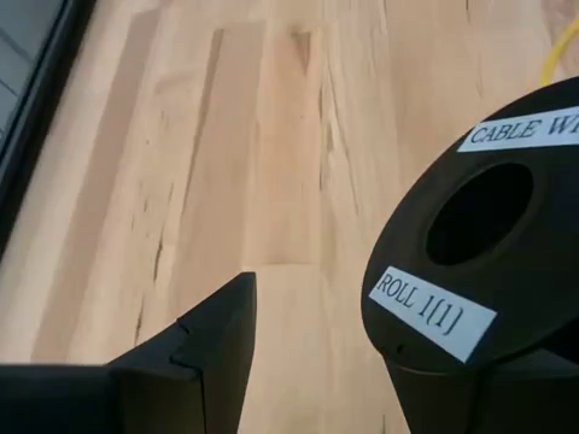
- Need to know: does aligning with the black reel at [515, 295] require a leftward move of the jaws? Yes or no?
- No
